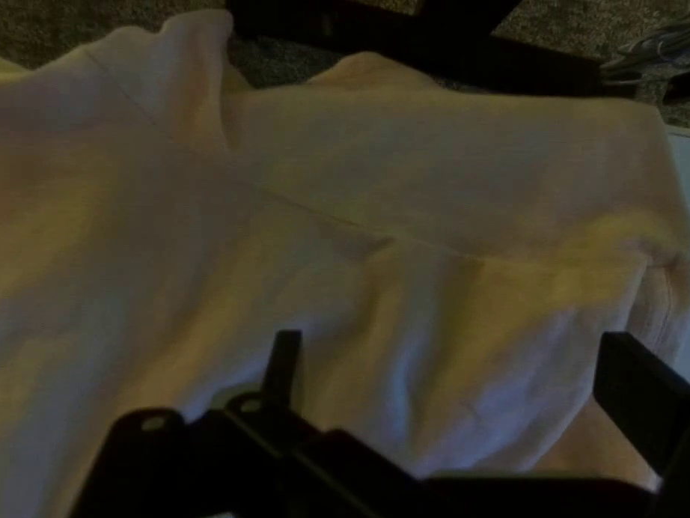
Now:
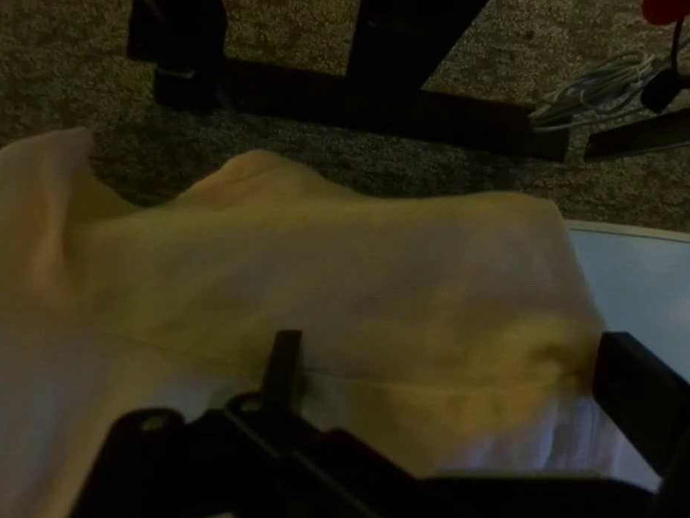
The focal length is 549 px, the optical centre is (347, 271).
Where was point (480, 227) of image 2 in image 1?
[591, 123]
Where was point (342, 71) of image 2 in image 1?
[410, 11]
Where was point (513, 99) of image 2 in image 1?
[581, 53]
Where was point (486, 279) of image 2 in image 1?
[590, 170]
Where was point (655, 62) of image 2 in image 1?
out of view
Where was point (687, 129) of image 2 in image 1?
out of view
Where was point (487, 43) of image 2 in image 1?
out of view
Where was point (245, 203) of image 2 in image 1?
[378, 88]
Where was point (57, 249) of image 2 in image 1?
[219, 112]
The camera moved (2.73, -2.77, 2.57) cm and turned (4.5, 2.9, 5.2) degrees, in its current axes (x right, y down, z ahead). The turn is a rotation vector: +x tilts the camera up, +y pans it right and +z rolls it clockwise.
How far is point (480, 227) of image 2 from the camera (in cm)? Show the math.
Match in image 1: (591, 123)
Lens distortion: small
With the camera's turn undone = (591, 123) rotated by (-4.5, -2.9, -5.2) degrees = (542, 152)
Shift in y = 152 - 227 = -75 px
Pixels from centre = 152 - 271 = -119 px
Depth = (focal length * move down - pixels from centre * move ahead) / shift = (549 * (-2.77) - (-119) * 2.57) / (-75) = (-1520.73 - (-305.83)) / (-75) = -1214.9 / (-75) = 16.2 cm
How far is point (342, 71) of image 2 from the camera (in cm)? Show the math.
Match in image 1: (410, 11)
Lens distortion: small
With the camera's turn undone = (410, 11) rotated by (-4.5, -2.9, -5.2) degrees = (359, 60)
Shift in x = 359 - 342 = 17 px
Pixels from centre = 359 - 347 = 12 px
Depth = (focal length * move right - pixels from centre * move ahead) / shift = (549 * 2.73 - 12 * 2.57) / 17 = (1498.77 - 30.84) / 17 = 1467.93 / 17 = 86.3 cm
